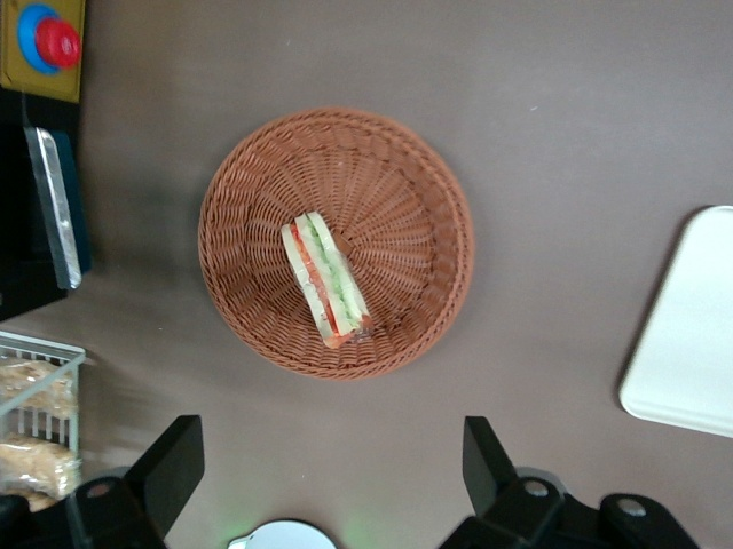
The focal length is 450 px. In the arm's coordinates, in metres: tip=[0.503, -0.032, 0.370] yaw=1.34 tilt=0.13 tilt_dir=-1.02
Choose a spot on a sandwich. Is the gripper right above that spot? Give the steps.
Sandwich: at (339, 311)
Going straight down, the gripper lands at: (384, 247)
Gap right in the picture ~ -0.038 m
Gap up in the picture ~ -0.046 m
Picture right, in the arm's axes = (cos(yaw), sin(yaw)) = (cos(1.34), sin(1.34)) = (0.229, 0.973)
Picture up, in the arm's axes = (-sin(yaw), cos(yaw)) = (-0.973, 0.229)
Move = gap right * picture right + gap up * picture up = -0.038 * (0.229, 0.973) + (-0.046) * (-0.973, 0.229) = (0.036, -0.048) m
Goal = tip + move = (0.503, -0.032) + (0.036, -0.048) = (0.539, -0.080) m
Distance to move = sqrt(0.036**2 + (-0.048)**2) = 0.060 m
Lined up (within 0.02 m)? 0.060 >= 0.02, so no
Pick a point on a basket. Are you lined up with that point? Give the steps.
Basket: at (391, 200)
Going straight down, the gripper lands at: (384, 247)
Gap right in the picture ~ 0.007 m
Gap up in the picture ~ 0.053 m
Picture right, in the arm's axes = (cos(yaw), sin(yaw)) = (cos(1.34), sin(1.34)) = (0.229, 0.973)
Picture up, in the arm's axes = (-sin(yaw), cos(yaw)) = (-0.973, 0.229)
Move = gap right * picture right + gap up * picture up = 0.007 * (0.229, 0.973) + 0.053 * (-0.973, 0.229) = (-0.050, 0.019) m
Goal = tip + move = (0.503, -0.032) + (-0.050, 0.019) = (0.453, -0.013) m
Distance to move = sqrt((-0.050)**2 + 0.019**2) = 0.053 m
Lined up (within 0.02 m)? 0.053 >= 0.02, so no
